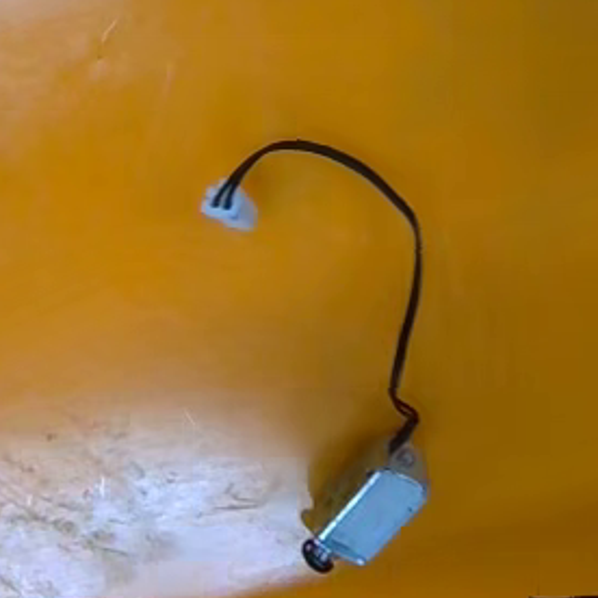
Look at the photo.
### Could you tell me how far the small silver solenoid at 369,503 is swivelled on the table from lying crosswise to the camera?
53 degrees

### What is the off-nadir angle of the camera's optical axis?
26 degrees

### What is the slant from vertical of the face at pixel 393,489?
86 degrees

